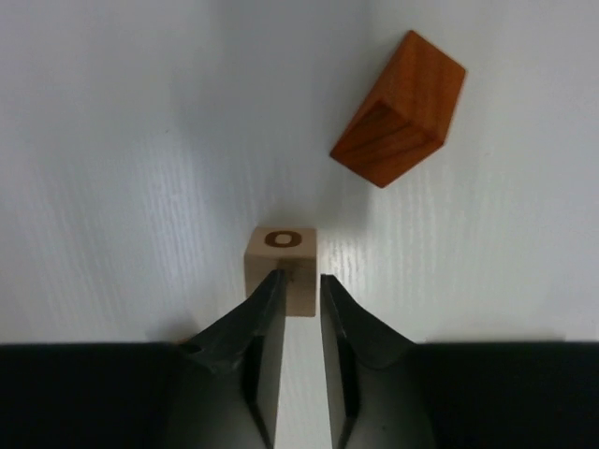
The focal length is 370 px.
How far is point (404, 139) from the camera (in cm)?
13.5
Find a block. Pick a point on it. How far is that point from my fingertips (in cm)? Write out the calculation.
Where the fingertips would meet: pixel (299, 282), depth: about 14.9 cm
Block: pixel (400, 125), depth: about 13.0 cm
Forward = object depth - fingertip depth = 13.0 - 14.9 = -1.9 cm
Right of the fingertips: about 3.6 cm
Down from the fingertips: about -5.8 cm
Straight-line distance = sqrt(forward^2 + right^2 + down^2) = sqrt((-1.9)^2 + 3.6^2 + (-5.8)^2) = 7.1 cm
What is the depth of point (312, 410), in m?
0.219
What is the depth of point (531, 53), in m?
0.144
